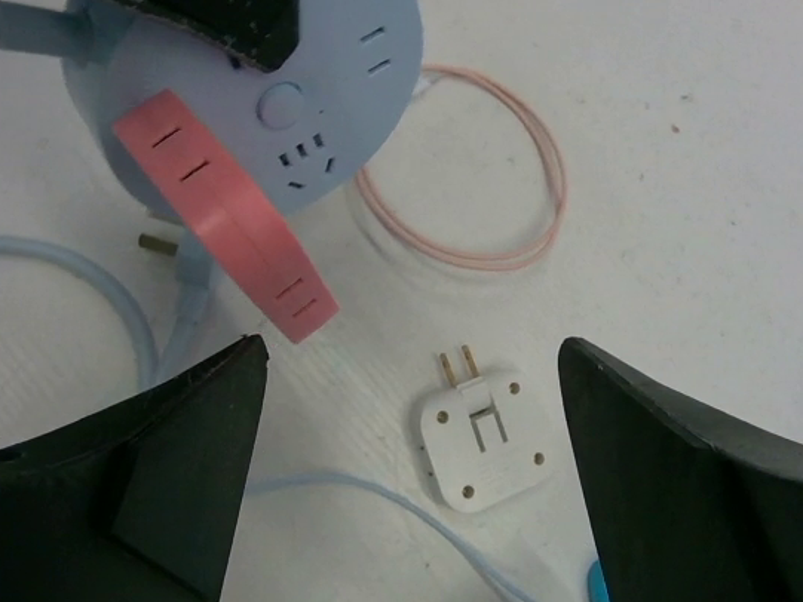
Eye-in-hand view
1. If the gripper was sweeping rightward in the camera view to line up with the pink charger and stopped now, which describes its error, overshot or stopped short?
Overshot
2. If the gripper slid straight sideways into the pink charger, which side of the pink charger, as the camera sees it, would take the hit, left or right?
Right
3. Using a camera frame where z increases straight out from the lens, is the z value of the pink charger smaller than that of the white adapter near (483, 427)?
Yes
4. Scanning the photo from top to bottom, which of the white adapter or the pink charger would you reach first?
The pink charger
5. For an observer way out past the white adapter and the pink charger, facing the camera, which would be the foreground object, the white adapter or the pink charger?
The white adapter
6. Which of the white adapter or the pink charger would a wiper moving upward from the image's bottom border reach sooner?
The white adapter
